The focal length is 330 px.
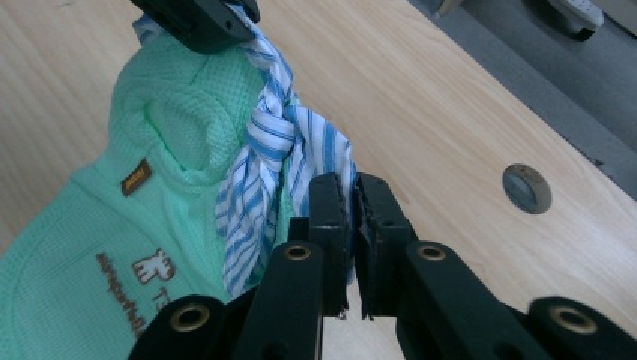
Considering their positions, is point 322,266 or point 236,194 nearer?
point 322,266

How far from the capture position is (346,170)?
0.300 ft

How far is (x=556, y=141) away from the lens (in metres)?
0.320

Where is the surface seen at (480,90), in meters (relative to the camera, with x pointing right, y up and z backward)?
(0.164, 0.090, -0.330)

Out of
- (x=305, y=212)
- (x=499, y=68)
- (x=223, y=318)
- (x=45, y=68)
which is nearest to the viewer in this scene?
(x=223, y=318)

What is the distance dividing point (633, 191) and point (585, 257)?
111.7 centimetres

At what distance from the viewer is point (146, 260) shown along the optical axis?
205 millimetres

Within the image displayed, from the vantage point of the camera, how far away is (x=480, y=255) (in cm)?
25.4

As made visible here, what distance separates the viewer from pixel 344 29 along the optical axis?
1.087 feet

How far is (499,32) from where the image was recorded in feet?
4.218

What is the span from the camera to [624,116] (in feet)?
3.932

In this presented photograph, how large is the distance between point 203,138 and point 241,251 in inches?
2.74

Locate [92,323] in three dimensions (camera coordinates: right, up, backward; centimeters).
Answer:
(-13.1, -8.4, -18.8)

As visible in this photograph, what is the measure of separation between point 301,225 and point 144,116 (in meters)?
0.129

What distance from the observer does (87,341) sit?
0.185 m

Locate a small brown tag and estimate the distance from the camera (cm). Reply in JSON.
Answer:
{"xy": [135, 177], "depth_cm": 20.7}

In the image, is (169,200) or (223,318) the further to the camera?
(169,200)

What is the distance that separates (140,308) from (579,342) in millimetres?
213

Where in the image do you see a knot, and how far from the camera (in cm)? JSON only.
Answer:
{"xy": [272, 119], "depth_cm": 10.2}
